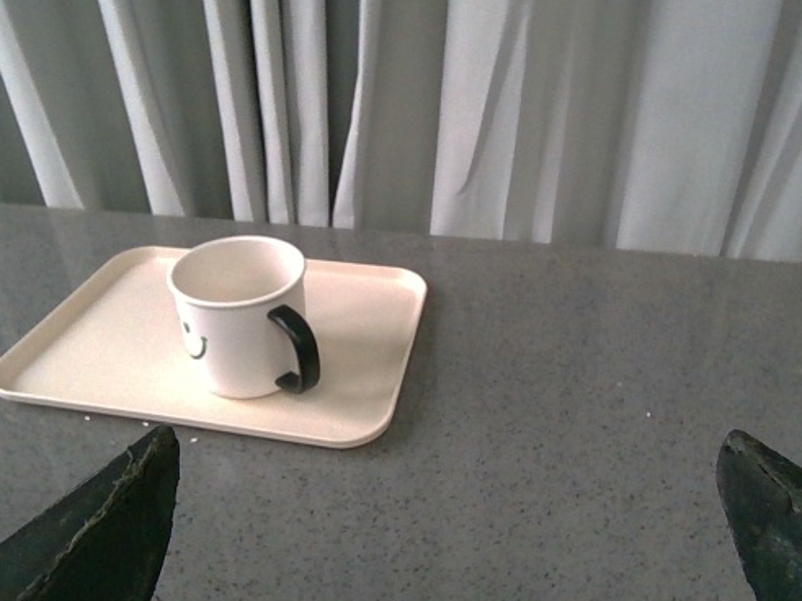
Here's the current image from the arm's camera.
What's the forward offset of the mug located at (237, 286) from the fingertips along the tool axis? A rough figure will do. Roughly 36 centimeters
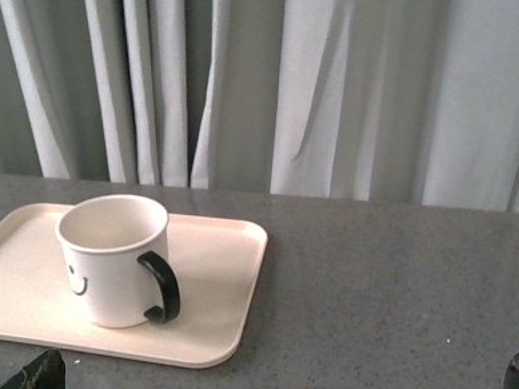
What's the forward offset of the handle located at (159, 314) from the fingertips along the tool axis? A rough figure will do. Roughly 29 centimeters
